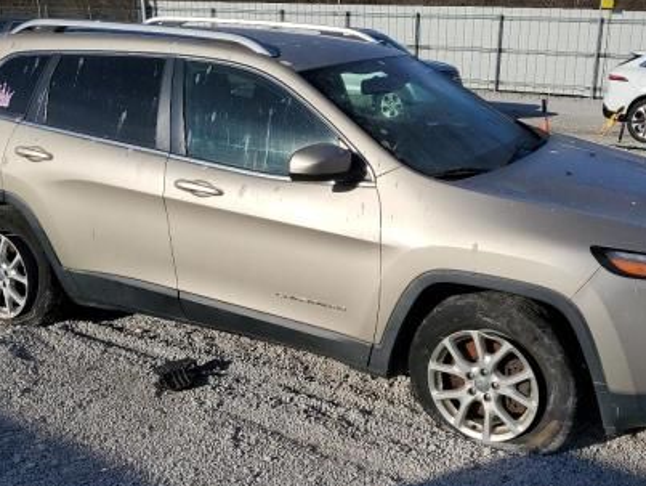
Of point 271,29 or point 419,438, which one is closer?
point 419,438

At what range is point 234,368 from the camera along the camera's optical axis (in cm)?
450

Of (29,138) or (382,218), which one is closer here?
(382,218)

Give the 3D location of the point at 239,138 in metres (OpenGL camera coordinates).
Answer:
(-0.40, 0.50, -4.02)

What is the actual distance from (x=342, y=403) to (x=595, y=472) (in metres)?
1.28

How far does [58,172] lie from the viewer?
4494mm

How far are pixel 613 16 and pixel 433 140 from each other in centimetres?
1983

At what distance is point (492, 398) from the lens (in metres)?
3.56

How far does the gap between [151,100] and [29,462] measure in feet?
6.18

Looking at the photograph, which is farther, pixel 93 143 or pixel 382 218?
pixel 93 143

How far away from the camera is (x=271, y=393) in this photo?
4196 millimetres

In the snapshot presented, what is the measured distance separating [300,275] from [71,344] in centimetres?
171

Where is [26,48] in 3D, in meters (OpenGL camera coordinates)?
(-1.70, 1.11, -4.85)

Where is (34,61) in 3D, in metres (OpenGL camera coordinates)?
(-1.64, 1.03, -4.81)

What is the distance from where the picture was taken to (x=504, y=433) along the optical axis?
3583mm

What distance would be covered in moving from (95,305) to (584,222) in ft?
9.12

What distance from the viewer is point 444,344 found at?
11.8 feet

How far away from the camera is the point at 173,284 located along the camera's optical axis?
427 cm

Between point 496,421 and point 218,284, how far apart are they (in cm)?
152

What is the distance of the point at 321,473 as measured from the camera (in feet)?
11.3

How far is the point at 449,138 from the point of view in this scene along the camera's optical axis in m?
4.09
